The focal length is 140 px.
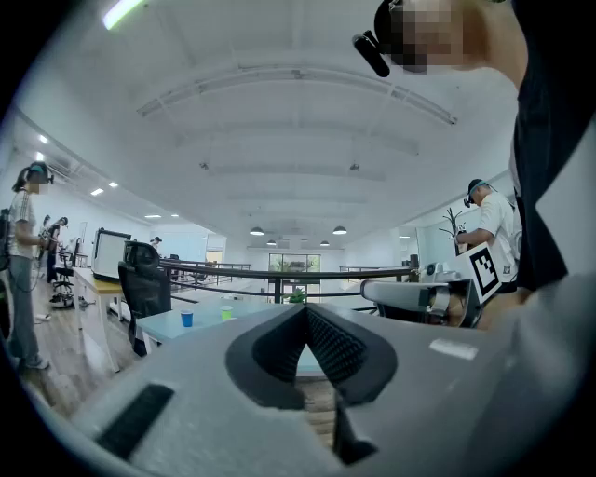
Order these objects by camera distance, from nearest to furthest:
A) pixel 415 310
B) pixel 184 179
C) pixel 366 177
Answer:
pixel 415 310
pixel 184 179
pixel 366 177

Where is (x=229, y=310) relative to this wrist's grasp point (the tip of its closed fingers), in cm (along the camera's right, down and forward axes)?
(-41.3, 37.3, 58.1)

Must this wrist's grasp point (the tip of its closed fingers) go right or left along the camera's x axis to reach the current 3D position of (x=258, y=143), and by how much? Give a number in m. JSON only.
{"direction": "left", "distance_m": 0.943}

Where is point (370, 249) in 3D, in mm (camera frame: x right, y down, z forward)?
(2571, 514, 4949)

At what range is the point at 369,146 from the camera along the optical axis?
2603 millimetres

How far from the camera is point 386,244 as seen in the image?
163.73 inches

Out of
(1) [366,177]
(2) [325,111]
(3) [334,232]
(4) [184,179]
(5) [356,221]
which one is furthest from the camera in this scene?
(5) [356,221]

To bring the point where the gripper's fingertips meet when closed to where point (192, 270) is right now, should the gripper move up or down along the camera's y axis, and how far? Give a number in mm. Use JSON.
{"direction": "down", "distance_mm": 342}

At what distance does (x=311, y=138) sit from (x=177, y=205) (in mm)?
3533

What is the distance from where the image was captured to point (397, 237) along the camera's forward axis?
3938 mm

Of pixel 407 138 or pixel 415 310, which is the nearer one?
pixel 415 310

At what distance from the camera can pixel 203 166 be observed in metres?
2.269

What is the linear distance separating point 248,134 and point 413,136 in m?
3.402

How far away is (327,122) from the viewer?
2.182 meters

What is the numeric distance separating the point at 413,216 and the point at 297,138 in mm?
3287

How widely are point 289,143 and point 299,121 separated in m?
0.581

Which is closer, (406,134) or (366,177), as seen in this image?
(406,134)

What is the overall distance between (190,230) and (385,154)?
22.369 ft

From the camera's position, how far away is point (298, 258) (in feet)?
21.418

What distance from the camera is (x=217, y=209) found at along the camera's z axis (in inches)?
175.44

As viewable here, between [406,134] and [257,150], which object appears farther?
[257,150]

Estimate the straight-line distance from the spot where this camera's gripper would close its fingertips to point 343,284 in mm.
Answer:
7409

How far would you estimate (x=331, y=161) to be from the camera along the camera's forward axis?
3235mm

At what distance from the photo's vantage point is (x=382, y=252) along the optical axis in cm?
430.2

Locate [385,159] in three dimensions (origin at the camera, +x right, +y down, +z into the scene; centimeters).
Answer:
(204.3, -185.3, 290.5)

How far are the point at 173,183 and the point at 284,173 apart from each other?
2.823m

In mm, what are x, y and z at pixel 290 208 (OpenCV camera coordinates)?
(-440, -1072, 5441)
